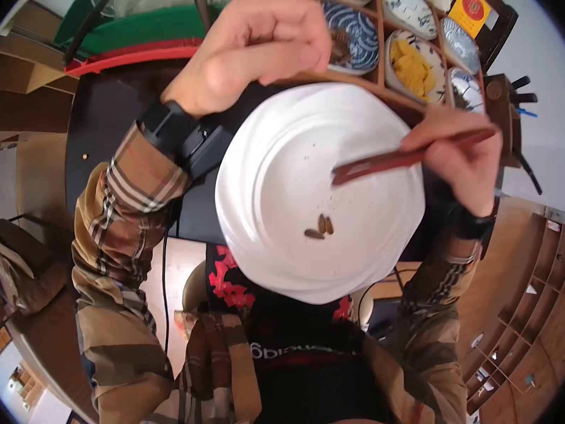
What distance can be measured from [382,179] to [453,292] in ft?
0.683

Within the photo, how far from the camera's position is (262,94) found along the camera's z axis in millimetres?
160

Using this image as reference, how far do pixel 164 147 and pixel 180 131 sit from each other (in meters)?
0.017

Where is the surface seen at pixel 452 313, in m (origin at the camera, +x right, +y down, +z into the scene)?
(0.275, 0.163, 0.240)

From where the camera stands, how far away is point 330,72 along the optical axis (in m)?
0.166

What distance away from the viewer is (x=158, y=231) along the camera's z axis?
0.192m

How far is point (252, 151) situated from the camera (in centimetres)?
17.5

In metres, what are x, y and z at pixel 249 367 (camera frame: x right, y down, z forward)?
(-0.036, 0.176, 0.199)

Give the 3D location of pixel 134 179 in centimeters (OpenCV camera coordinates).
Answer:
(-12.1, -2.6, 14.6)

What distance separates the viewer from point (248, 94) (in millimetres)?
159

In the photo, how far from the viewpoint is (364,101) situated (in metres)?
0.176

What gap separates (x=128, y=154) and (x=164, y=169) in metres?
0.034

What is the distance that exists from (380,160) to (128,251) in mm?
238

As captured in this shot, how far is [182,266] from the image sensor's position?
998mm

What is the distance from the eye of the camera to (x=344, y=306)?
42.0 centimetres

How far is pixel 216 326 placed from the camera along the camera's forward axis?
0.279 m
